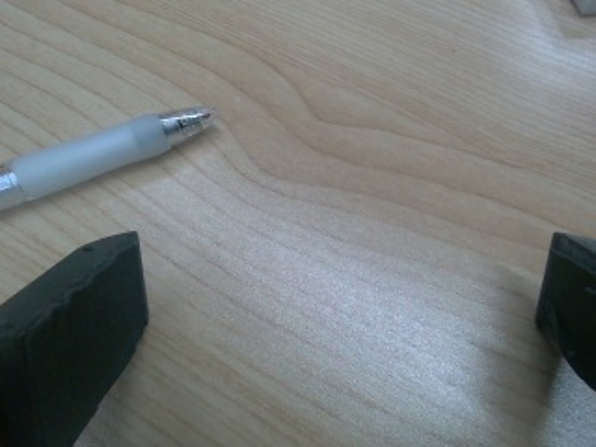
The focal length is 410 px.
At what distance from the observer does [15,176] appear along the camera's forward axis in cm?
10.6

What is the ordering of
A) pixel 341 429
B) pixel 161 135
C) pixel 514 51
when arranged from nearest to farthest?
pixel 341 429, pixel 161 135, pixel 514 51

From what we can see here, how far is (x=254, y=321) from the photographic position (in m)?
0.097

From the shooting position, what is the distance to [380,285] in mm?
100

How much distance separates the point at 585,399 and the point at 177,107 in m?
0.133

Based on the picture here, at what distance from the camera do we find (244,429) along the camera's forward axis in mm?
87

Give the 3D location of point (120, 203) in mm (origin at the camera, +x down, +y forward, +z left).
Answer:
(-5, 112, 49)

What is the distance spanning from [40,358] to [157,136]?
0.232 feet

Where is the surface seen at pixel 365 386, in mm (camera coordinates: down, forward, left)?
(36, 90, -15)

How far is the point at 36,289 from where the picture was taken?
6.3 cm

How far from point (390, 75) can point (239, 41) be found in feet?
0.175

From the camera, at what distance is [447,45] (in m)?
0.138

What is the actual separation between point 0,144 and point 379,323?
0.122 meters

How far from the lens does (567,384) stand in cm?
8.9

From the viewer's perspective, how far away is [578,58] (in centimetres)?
13.4

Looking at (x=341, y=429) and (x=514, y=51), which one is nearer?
(x=341, y=429)

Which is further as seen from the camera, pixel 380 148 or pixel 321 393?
pixel 380 148

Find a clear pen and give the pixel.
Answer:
[60, 168]
